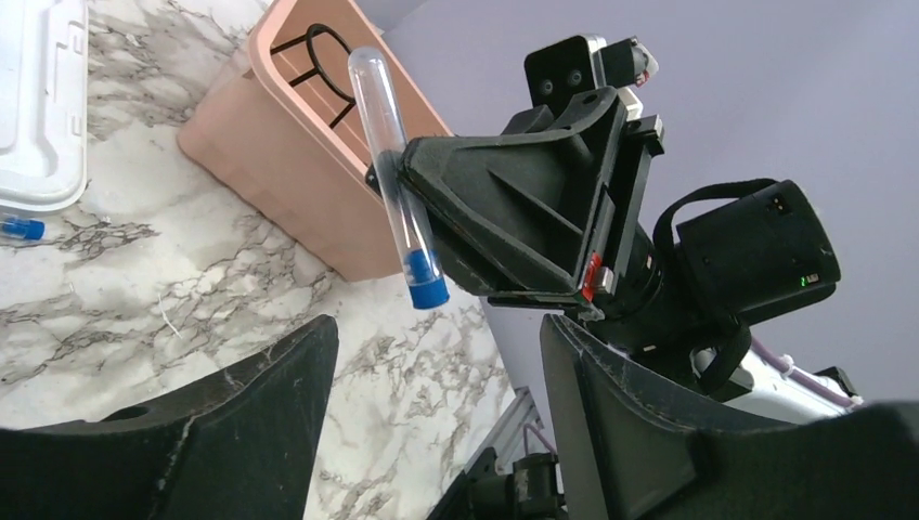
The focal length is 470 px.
Query: Suppose the image is rotated 180 degrees. Which of the tube or the blue cap at [429, 290] would end up nearer the top edge?
Result: the blue cap
Query: With 12 o'clock as straight ahead, which is closer to the direction of the salmon bin at [259, 152] for a viewer in front of the camera looking back at it: 9 o'clock or 3 o'clock?
Result: 3 o'clock
Query: After rotating the image 180 degrees, would the blue cap at [429, 290] be shown lower than the tube?
Result: no
